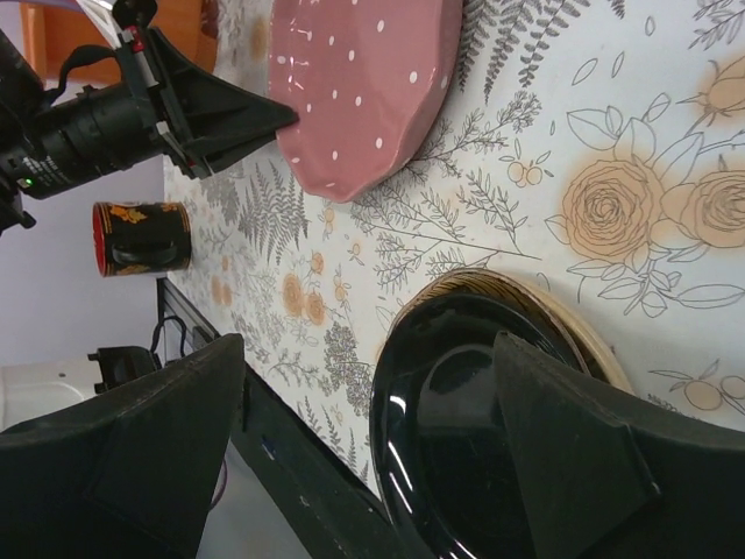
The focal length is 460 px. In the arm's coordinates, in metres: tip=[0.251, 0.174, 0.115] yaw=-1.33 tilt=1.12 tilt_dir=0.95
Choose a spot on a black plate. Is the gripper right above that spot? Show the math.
Black plate: at (440, 451)
Spot straight below the gripper: (505, 318)
Gap right in the image ~ -0.044 m
Gap up in the image ~ -0.080 m
Image right, in the arm's axes = (cos(yaw), sin(yaw)) = (cos(-1.33), sin(-1.33)) = (0.238, -0.971)
Image up, in the arm's axes = (-sin(yaw), cos(yaw)) = (0.971, 0.238)
Move = gap right * image right + gap up * image up = -0.044 * (0.238, -0.971) + (-0.080) * (0.971, 0.238) = (-0.088, 0.024) m
New position = tip + move = (0.251, 0.174) + (-0.088, 0.024) = (0.163, 0.198) m
Distance to move = sqrt((-0.088)**2 + 0.024**2) = 0.091 m
Lined up (within 0.02 m)? 0.091 >= 0.02, so no
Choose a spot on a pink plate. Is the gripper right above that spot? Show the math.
Pink plate: at (363, 66)
Spot straight below the gripper: (505, 318)
Gap right in the image ~ -0.129 m
Gap up in the image ~ 0.138 m
Image right, in the arm's axes = (cos(yaw), sin(yaw)) = (cos(-1.33), sin(-1.33)) = (0.238, -0.971)
Image up, in the arm's axes = (-sin(yaw), cos(yaw)) = (0.971, 0.238)
Move = gap right * image right + gap up * image up = -0.129 * (0.238, -0.971) + 0.138 * (0.971, 0.238) = (0.103, 0.158) m
New position = tip + move = (0.251, 0.174) + (0.103, 0.158) = (0.354, 0.332) m
Distance to move = sqrt(0.103**2 + 0.158**2) = 0.189 m
Lined up (within 0.02 m)? 0.189 >= 0.02, so no
